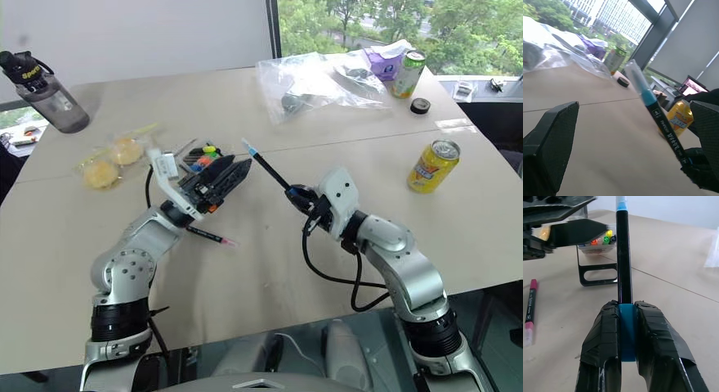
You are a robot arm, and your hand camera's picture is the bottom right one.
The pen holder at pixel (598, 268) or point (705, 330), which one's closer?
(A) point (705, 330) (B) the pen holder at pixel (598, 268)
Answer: (A) point (705, 330)
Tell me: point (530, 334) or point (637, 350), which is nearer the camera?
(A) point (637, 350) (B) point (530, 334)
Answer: (A) point (637, 350)
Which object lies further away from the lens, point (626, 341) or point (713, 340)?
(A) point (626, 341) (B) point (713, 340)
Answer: (B) point (713, 340)
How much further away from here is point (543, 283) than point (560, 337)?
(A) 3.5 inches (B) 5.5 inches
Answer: (A) 3.5 inches
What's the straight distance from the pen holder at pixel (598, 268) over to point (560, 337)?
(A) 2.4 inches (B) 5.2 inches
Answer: (B) 5.2 inches
